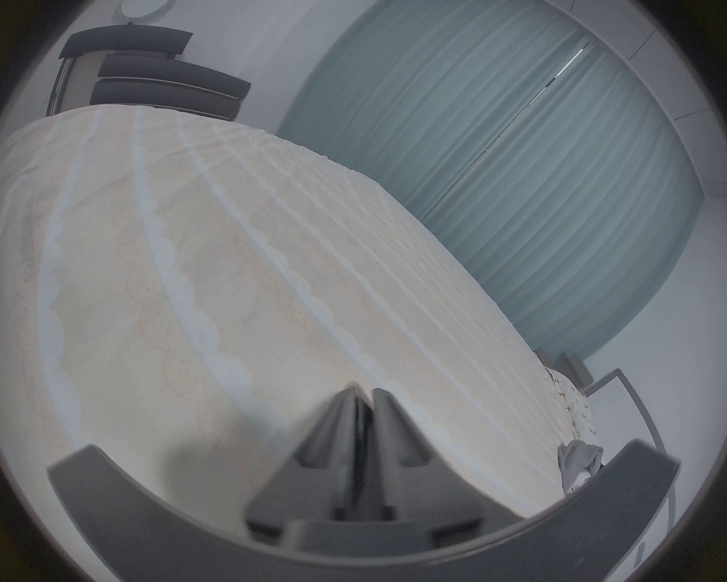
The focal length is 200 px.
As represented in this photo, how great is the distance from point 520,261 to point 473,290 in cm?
73.9

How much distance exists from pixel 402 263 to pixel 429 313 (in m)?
0.105

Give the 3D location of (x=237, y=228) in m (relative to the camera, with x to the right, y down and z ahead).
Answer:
(-0.104, -0.051, 0.143)

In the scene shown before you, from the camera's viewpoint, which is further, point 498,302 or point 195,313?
point 498,302

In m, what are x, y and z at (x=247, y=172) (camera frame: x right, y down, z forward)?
(-0.154, -0.158, 0.216)

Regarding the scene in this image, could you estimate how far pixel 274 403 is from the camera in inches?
3.30

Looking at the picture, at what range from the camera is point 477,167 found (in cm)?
100.0

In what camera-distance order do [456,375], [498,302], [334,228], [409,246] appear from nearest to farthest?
[456,375], [334,228], [409,246], [498,302]

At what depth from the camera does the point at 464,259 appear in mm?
1220

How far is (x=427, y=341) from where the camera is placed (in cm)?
21.4

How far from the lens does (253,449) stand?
6.3cm

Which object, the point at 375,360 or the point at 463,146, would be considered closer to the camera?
the point at 375,360

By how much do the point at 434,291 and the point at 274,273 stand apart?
0.289m

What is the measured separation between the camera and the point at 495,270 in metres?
1.149

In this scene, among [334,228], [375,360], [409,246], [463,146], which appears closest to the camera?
[375,360]

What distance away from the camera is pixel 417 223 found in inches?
34.54

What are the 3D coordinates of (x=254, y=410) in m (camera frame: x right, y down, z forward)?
(-0.050, 0.056, 0.076)

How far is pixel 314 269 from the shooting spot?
6.84 inches

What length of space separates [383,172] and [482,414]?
146.6cm

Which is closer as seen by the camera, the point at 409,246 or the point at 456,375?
the point at 456,375

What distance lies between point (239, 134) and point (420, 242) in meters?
0.554

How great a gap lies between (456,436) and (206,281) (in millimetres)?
224

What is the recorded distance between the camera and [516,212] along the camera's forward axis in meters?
0.983
